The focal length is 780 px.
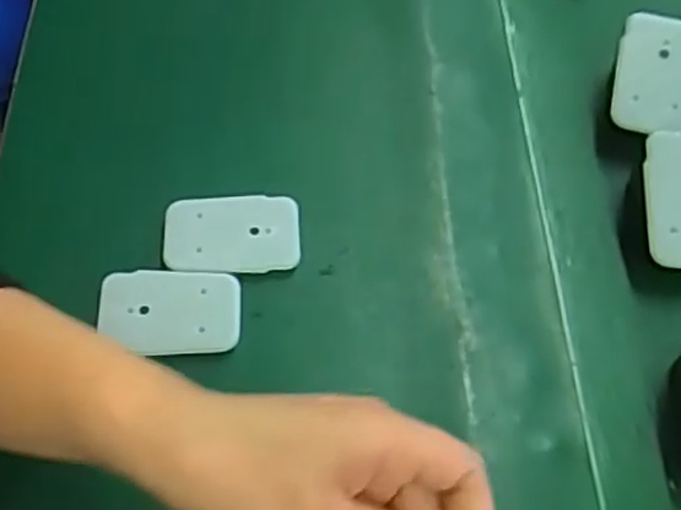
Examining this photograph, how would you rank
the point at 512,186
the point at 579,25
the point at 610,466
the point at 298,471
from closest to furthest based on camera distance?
1. the point at 298,471
2. the point at 610,466
3. the point at 512,186
4. the point at 579,25

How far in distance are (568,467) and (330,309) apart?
12.6 cm

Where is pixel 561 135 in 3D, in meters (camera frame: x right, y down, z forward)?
(0.122, -0.067, 0.458)

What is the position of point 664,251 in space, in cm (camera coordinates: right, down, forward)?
(15.2, -0.2, 39.6)

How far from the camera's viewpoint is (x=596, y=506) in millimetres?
360

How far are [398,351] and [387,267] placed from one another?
4.7 cm

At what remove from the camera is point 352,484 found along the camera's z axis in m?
0.264

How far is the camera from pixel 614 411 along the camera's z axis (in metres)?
0.381

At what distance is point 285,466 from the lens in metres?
0.248

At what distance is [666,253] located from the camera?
39.7cm

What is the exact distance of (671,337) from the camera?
40.3cm

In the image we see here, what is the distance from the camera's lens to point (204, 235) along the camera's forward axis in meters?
0.396

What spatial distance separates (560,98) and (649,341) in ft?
0.486

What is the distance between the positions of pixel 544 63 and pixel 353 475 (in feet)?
1.022

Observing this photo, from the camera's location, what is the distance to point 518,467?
0.362 metres

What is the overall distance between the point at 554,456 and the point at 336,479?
144 millimetres

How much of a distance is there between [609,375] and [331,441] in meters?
0.185

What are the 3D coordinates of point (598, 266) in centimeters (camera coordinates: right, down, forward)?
(13.0, 0.6, 42.2)

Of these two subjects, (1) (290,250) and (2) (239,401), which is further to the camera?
(1) (290,250)

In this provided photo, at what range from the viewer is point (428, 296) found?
15.42 inches

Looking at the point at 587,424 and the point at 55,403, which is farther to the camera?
the point at 587,424

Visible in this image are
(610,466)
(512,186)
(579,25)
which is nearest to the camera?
(610,466)
